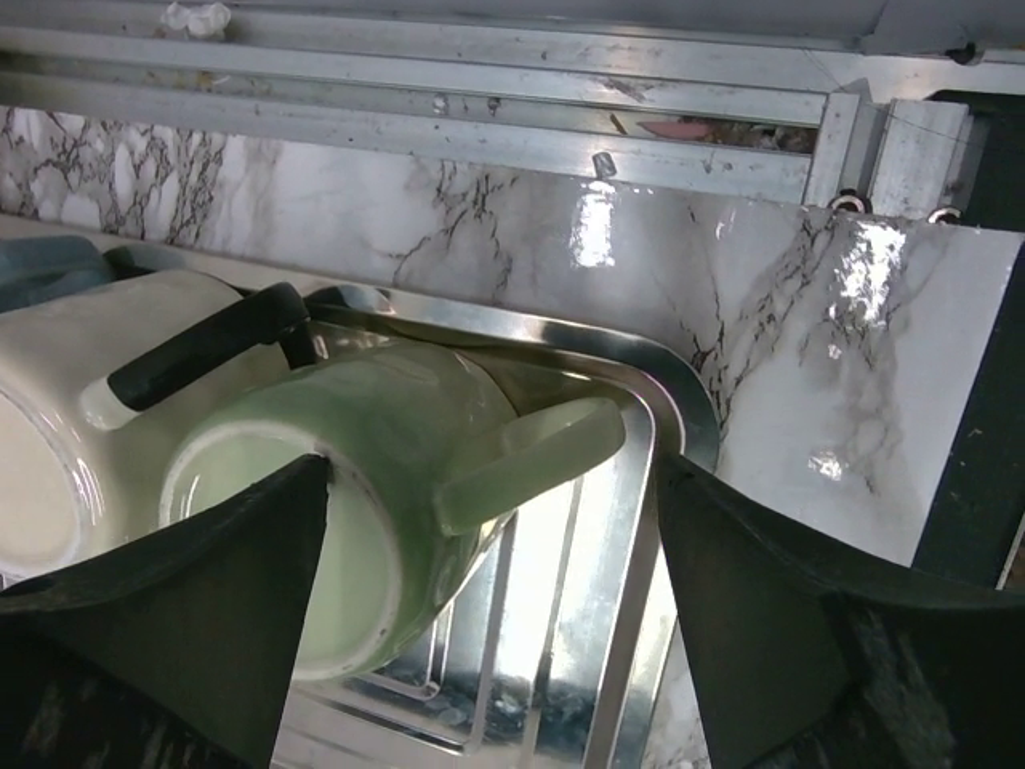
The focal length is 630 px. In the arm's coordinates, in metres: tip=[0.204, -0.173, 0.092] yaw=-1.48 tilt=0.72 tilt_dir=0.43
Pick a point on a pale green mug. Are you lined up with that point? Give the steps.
Pale green mug: at (369, 481)
Going straight down, the gripper lands at: (527, 434)
Error right in the picture ~ -0.027 m
Error up in the picture ~ -0.003 m
Picture right, in the arm's axes = (cos(yaw), sin(yaw)) = (cos(-1.48), sin(-1.48)) = (0.091, -0.996)
Picture up, in the arm's axes = (-sin(yaw), cos(yaw)) = (0.996, 0.091)
Move = error right * picture right + error up * picture up = -0.027 * (0.091, -0.996) + (-0.003) * (0.996, 0.091) = (-0.005, 0.027) m
Target = tip + move = (0.204, -0.173) + (-0.005, 0.027) = (0.199, -0.146) m
Distance to move = sqrt((-0.005)**2 + 0.027**2) = 0.027 m
Lined up (within 0.02 m)? 0.027 >= 0.02, so no
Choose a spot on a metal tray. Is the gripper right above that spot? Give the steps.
Metal tray: at (681, 393)
Going straight down, the gripper lands at: (527, 434)
Error right in the picture ~ 0.042 m
Error up in the picture ~ 0.006 m
Picture right, in the arm's axes = (cos(yaw), sin(yaw)) = (cos(-1.48), sin(-1.48)) = (0.091, -0.996)
Picture up, in the arm's axes = (-sin(yaw), cos(yaw)) = (0.996, 0.091)
Move = error right * picture right + error up * picture up = 0.042 * (0.091, -0.996) + 0.006 * (0.996, 0.091) = (0.010, -0.041) m
Target = tip + move = (0.204, -0.173) + (0.010, -0.041) = (0.214, -0.214) m
Distance to move = sqrt(0.010**2 + (-0.041)**2) = 0.042 m
Lined up (within 0.02 m)? 0.042 >= 0.02, so no
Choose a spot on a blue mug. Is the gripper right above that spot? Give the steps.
Blue mug: at (40, 265)
Going straight down, the gripper lands at: (527, 434)
Error right in the picture ~ -0.173 m
Error up in the picture ~ 0.050 m
Picture right, in the arm's axes = (cos(yaw), sin(yaw)) = (cos(-1.48), sin(-1.48)) = (0.091, -0.996)
Picture up, in the arm's axes = (-sin(yaw), cos(yaw)) = (0.996, 0.091)
Move = error right * picture right + error up * picture up = -0.173 * (0.091, -0.996) + 0.050 * (0.996, 0.091) = (0.034, 0.177) m
Target = tip + move = (0.204, -0.173) + (0.034, 0.177) = (0.238, 0.004) m
Distance to move = sqrt(0.034**2 + 0.177**2) = 0.180 m
Lined up (within 0.02 m)? 0.180 >= 0.02, so no
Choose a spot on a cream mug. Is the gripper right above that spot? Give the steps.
Cream mug: at (64, 401)
Going straight down, the gripper lands at: (527, 434)
Error right in the picture ~ -0.113 m
Error up in the picture ~ 0.014 m
Picture right, in the arm's axes = (cos(yaw), sin(yaw)) = (cos(-1.48), sin(-1.48)) = (0.091, -0.996)
Picture up, in the arm's axes = (-sin(yaw), cos(yaw)) = (0.996, 0.091)
Move = error right * picture right + error up * picture up = -0.113 * (0.091, -0.996) + 0.014 * (0.996, 0.091) = (0.004, 0.114) m
Target = tip + move = (0.204, -0.173) + (0.004, 0.114) = (0.208, -0.059) m
Distance to move = sqrt(0.004**2 + 0.114**2) = 0.114 m
Lined up (within 0.02 m)? 0.114 >= 0.02, so no
